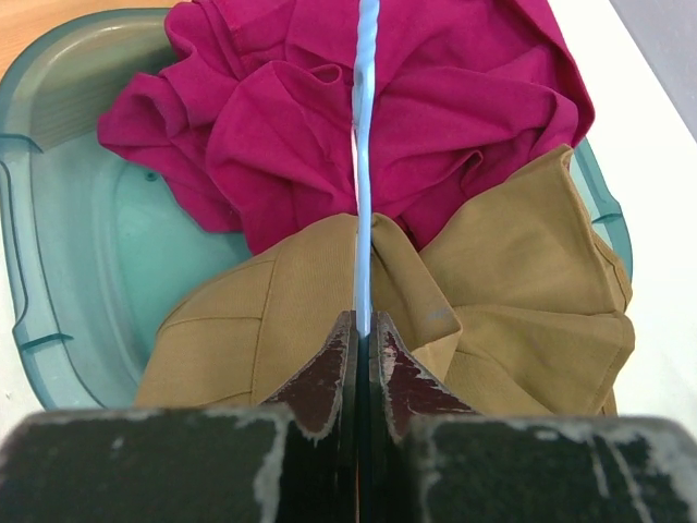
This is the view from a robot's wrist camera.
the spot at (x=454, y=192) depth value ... 30.2 centimetres
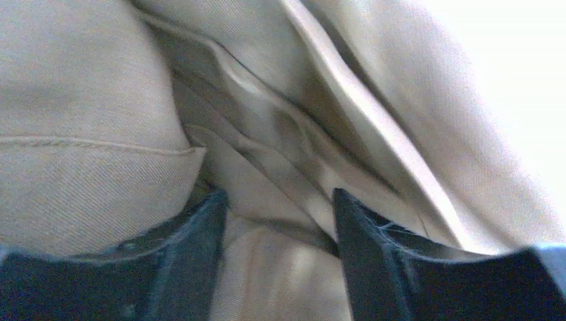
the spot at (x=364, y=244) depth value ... 9.7 centimetres
